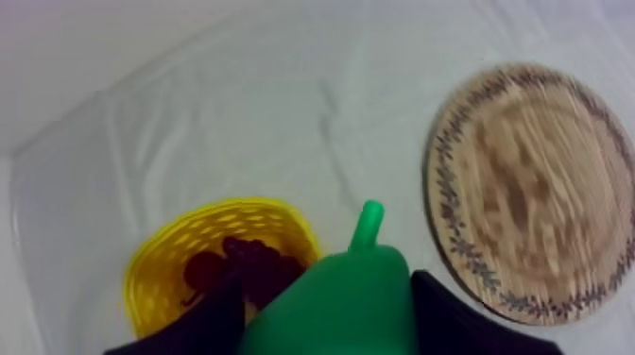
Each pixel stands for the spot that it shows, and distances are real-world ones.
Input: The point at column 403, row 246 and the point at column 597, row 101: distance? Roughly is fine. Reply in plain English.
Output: The actual distance between the point at column 403, row 246 and the point at column 597, row 101 is close to 36 centimetres.
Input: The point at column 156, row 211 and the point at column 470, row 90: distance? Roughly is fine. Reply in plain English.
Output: The actual distance between the point at column 156, row 211 and the point at column 470, row 90 is close to 43 centimetres.
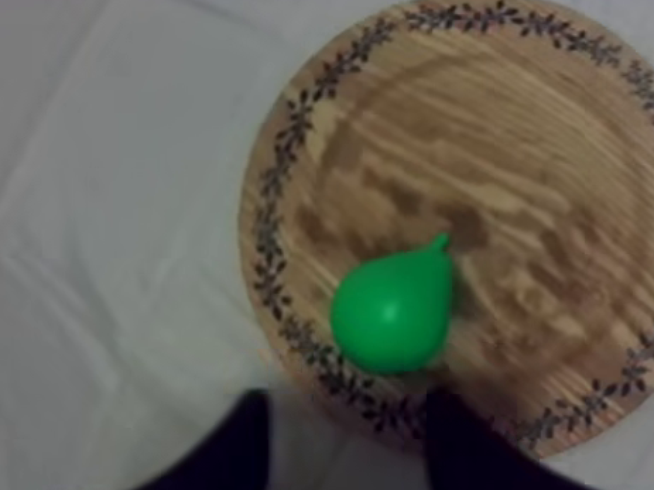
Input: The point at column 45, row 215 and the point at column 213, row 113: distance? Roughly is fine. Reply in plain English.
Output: The actual distance between the point at column 45, row 215 and the point at column 213, row 113 is close to 20 centimetres.
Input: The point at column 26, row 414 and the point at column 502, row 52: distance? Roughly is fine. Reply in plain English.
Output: The actual distance between the point at column 26, row 414 and the point at column 502, row 52 is close to 53 centimetres.
